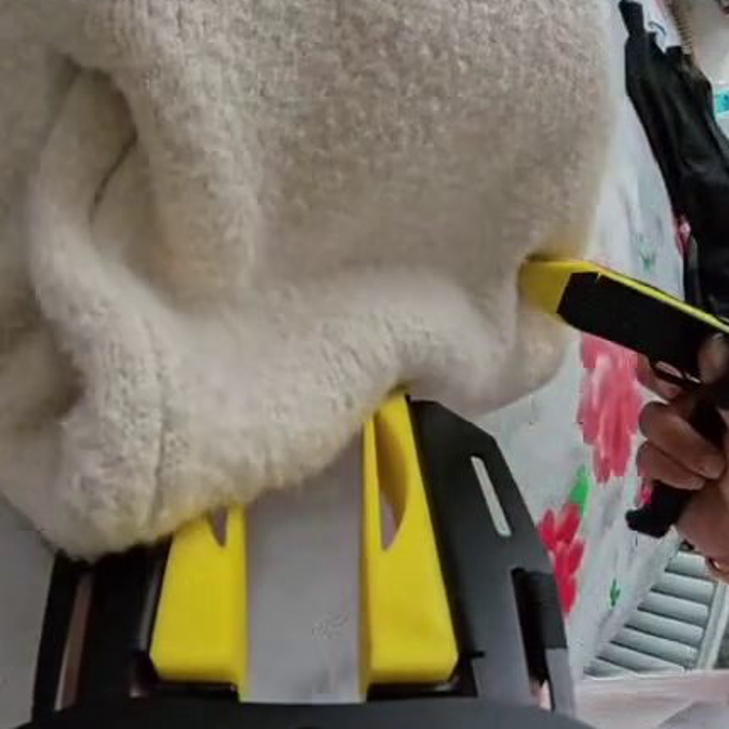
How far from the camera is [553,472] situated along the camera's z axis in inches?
13.63

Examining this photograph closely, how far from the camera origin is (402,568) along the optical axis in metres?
0.07

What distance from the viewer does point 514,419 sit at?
11.94 inches

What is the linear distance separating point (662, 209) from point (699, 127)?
0.31 m

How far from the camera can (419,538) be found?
8.0cm

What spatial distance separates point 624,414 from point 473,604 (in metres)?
0.46

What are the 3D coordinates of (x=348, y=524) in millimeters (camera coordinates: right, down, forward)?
(-7, 74, 214)

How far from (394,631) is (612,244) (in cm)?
51.4

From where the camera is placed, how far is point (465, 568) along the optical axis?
2.95 inches

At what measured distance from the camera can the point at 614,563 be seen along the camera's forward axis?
45.9 cm

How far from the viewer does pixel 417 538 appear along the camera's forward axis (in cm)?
8.0

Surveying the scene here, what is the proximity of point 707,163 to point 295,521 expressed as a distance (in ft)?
3.28

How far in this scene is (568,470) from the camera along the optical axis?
36.6 centimetres

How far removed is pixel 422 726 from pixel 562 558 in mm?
375

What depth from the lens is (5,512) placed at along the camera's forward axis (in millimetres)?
121

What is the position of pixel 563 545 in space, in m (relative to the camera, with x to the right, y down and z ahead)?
(0.170, 0.149, 0.366)

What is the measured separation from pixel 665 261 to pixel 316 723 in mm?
787

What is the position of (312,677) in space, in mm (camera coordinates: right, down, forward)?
(-22, 150, 198)
